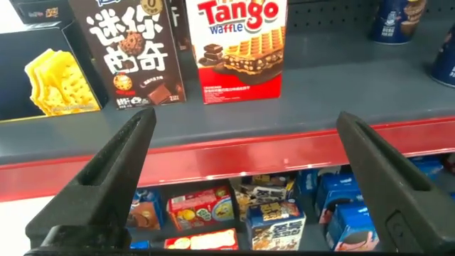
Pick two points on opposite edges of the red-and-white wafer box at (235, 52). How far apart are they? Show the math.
Actual size ≈ 10.0 cm
Edges: (193, 52), (284, 52)
Size in pixels = 284 − 193 = 91 px
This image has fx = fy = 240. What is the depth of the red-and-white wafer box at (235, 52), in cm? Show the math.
Depth = focal length × actual size / size in pixels = 240 × 10.0 / 91 = 26.4 cm
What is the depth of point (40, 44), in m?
0.248
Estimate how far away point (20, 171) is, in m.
0.238
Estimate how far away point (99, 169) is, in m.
0.085
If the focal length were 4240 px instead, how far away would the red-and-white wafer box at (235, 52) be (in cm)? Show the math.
Depth = focal length × actual size / size in pixels = 4240 × 10.0 / 91 = 465.9 cm
